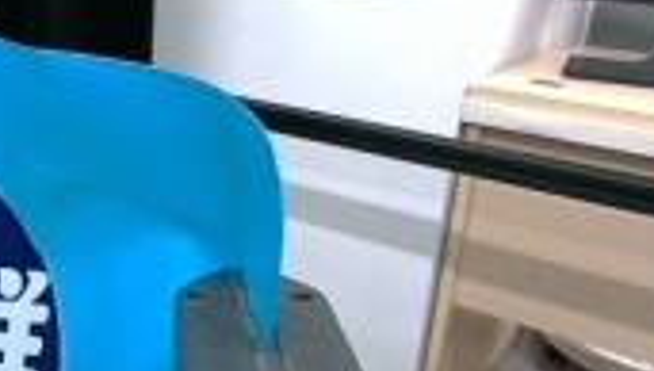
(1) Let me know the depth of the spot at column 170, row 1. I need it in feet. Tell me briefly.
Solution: The camera is 5.8 ft from the spot at column 170, row 1.
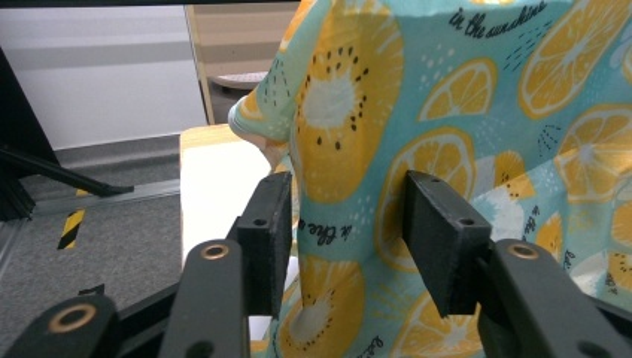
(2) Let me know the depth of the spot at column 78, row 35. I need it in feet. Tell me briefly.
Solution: The camera is 3.8 ft from the spot at column 78, row 35.
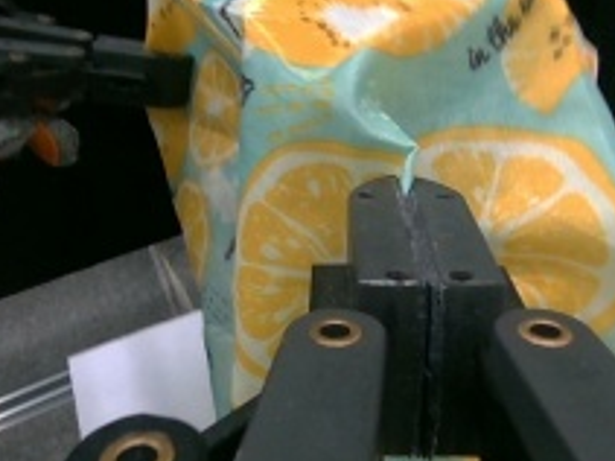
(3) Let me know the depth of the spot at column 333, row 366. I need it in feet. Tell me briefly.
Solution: The camera is 0.2 ft from the spot at column 333, row 366.
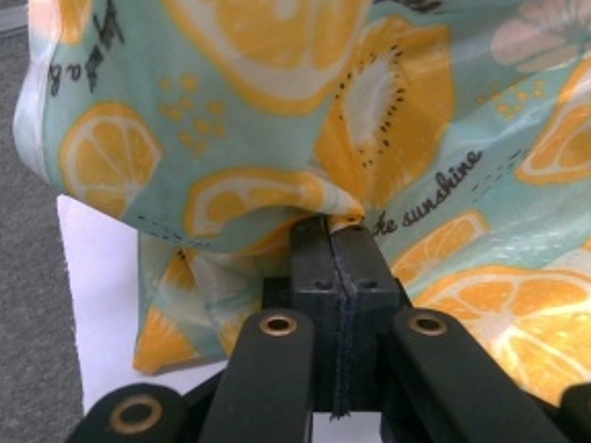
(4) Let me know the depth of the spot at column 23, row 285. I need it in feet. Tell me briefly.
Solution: The camera is 2.6 ft from the spot at column 23, row 285.
